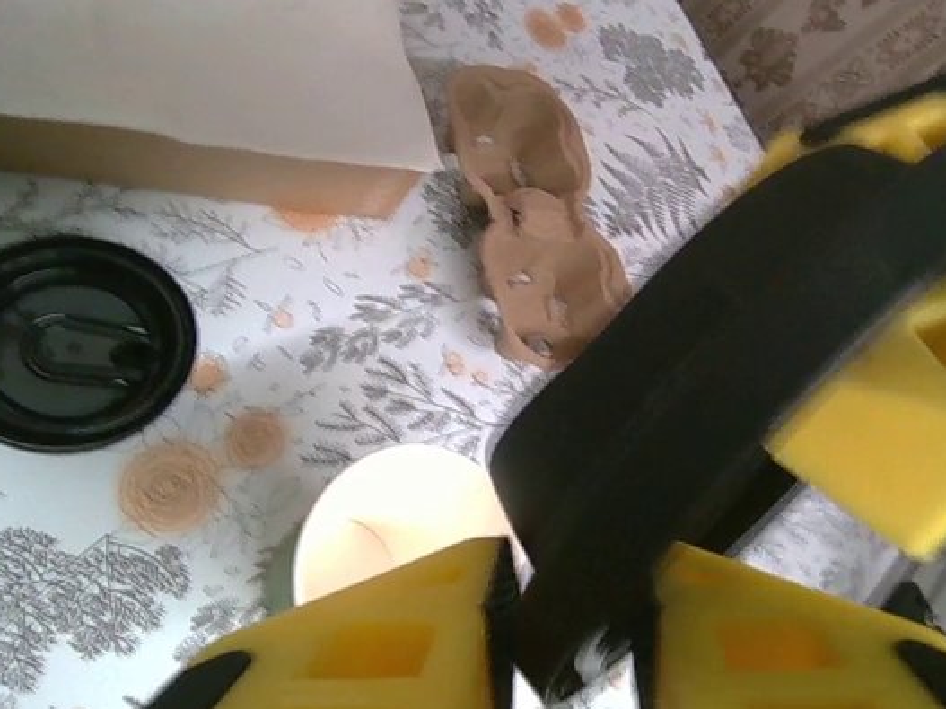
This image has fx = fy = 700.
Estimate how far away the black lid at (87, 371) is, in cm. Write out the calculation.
Actual size ≈ 8.9 cm
Edges: (87, 239), (87, 449)
Size in the image = 449 - 239 = 210 px
Depth = focal length · actual size / size in the image = 700 · 8.9 / 210 = 29.7 cm
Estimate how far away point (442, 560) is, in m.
0.083
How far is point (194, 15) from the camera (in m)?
0.355
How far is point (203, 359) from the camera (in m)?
0.340
